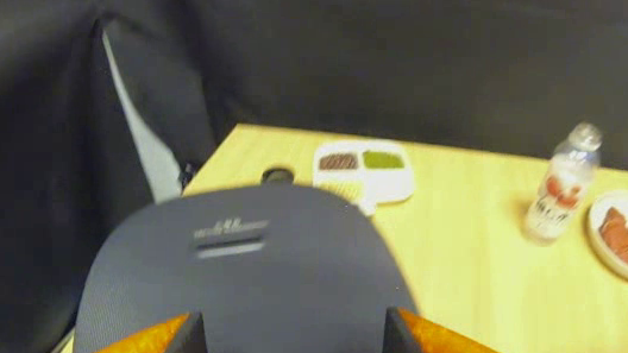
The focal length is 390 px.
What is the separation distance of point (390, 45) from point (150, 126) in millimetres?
703

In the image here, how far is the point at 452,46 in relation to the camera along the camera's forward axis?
0.582 m

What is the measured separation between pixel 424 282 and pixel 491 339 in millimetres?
124

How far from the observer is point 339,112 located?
76.7 cm

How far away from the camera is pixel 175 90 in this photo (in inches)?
36.25

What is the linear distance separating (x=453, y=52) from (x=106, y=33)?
31.44 inches

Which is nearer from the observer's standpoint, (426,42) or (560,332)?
(560,332)

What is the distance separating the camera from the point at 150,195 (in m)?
1.100

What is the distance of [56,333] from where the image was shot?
737mm

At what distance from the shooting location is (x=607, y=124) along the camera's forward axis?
21.05 inches

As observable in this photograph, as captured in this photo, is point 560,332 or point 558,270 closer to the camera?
point 560,332

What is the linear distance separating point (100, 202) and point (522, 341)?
0.983 meters

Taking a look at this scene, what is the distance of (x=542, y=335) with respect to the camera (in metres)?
0.356

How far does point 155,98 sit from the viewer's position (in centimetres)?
92.5

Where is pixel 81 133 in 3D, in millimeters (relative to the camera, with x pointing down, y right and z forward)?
(-116, -563, 793)

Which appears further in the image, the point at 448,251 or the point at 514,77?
the point at 514,77

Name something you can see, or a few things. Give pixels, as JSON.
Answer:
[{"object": "rice cooker", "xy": [252, 316]}]

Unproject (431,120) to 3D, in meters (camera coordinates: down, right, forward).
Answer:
(-0.121, 0.228, 0.702)
